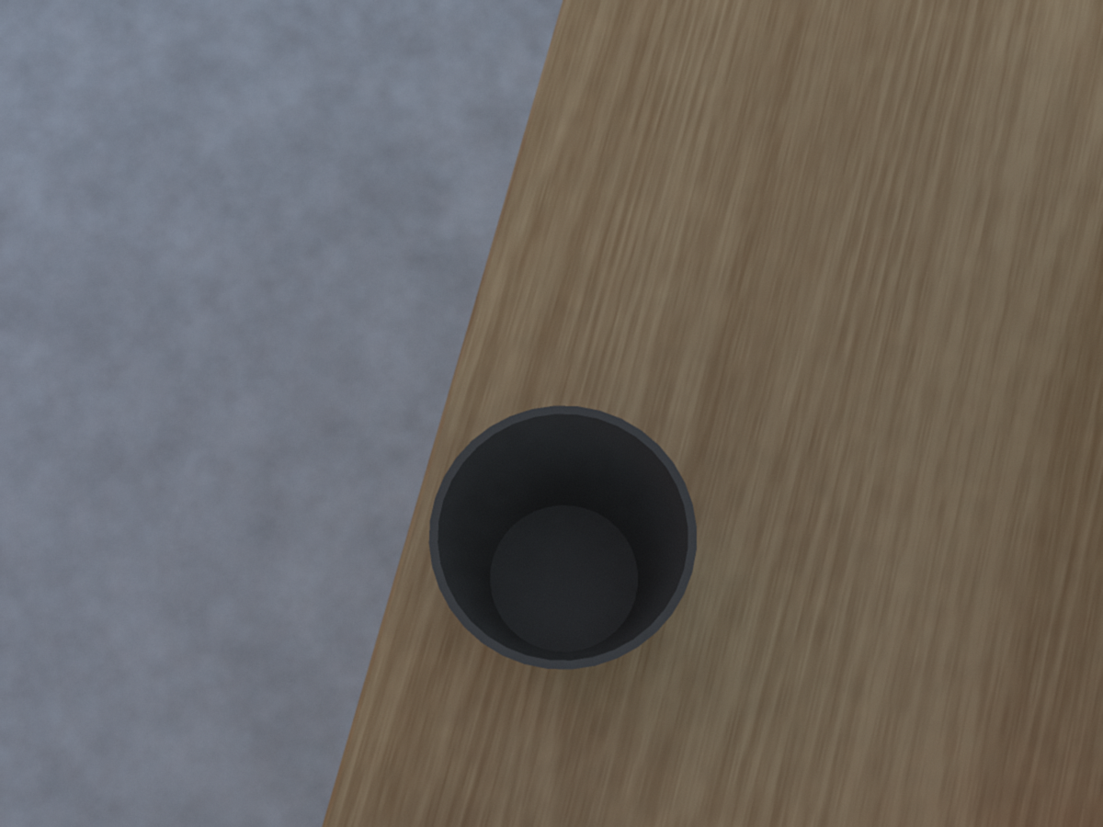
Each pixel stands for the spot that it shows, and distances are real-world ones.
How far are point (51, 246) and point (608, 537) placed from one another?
0.98 m

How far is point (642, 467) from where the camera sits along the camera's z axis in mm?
607

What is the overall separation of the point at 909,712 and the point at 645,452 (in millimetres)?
160

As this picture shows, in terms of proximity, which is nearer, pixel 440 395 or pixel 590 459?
pixel 590 459

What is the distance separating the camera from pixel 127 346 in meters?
1.49

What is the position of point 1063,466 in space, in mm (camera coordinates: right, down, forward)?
(205, 21, 682)

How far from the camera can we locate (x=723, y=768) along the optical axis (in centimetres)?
65.4

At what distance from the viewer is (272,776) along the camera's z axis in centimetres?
139.4

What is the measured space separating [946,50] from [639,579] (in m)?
0.27

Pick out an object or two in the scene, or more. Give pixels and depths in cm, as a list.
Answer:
- cup [562,538]: 67.3 cm

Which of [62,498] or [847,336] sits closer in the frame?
[847,336]

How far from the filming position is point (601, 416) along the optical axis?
592mm

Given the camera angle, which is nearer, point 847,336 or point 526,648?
point 526,648

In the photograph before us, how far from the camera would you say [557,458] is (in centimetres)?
63.1

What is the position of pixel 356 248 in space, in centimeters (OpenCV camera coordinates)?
(-17.3, -14.6, 151.1)

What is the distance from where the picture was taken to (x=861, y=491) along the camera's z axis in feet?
2.23

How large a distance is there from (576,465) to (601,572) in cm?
5.6

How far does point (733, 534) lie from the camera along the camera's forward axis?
0.68 m
